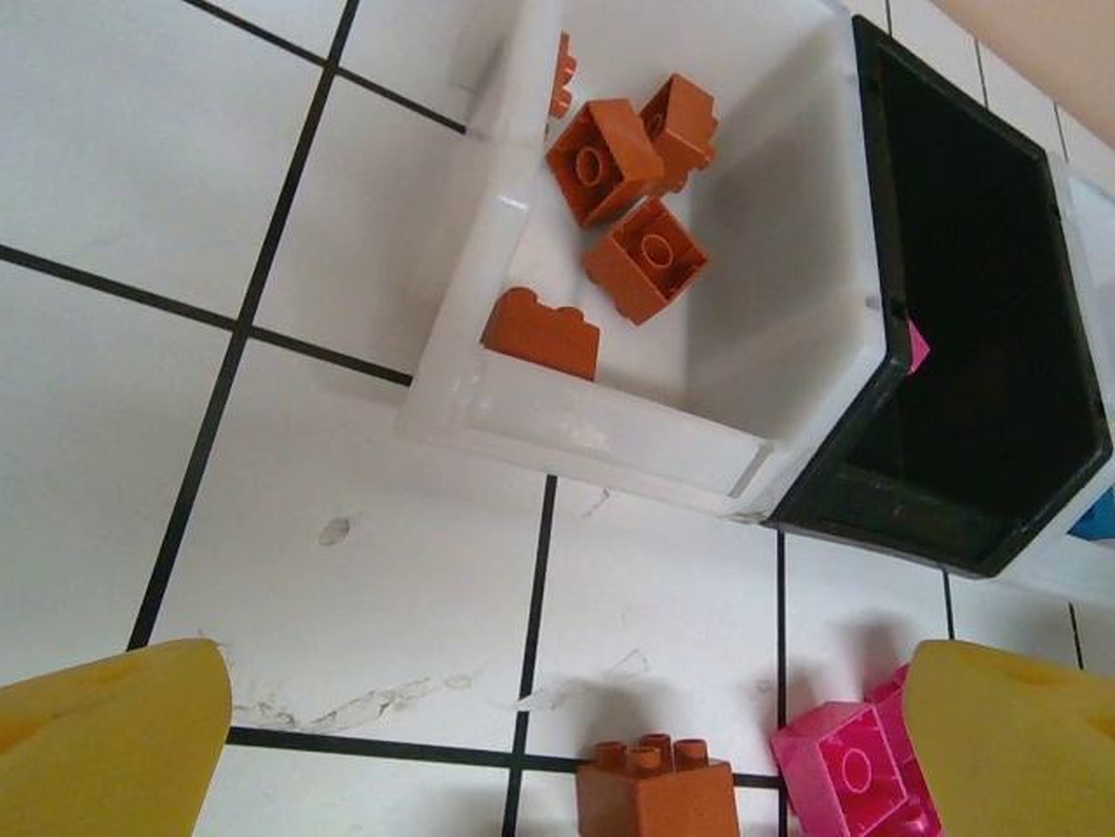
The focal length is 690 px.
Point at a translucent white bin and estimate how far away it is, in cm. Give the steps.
Position in the image: (715, 400)
Edges: (431, 227), (877, 268)
Apparent span = sqrt((877 - 431)^2 + (268 - 227)^2) = 448 px
Real span: about 14.0 cm
Depth = focal length * real span / apparent span = 690 * 14.0 / 448 = 21.6 cm
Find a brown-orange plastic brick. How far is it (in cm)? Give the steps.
Position in the image: (655, 789)
Edges: (577, 785), (732, 785)
Apparent span = 732 - 577 = 155 px
Real span: about 4.2 cm
Depth = focal length * real span / apparent span = 690 * 4.2 / 155 = 18.7 cm
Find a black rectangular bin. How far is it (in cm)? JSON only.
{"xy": [953, 457], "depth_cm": 28.4}
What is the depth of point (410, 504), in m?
0.20
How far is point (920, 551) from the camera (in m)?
0.25
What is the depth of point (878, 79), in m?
0.24
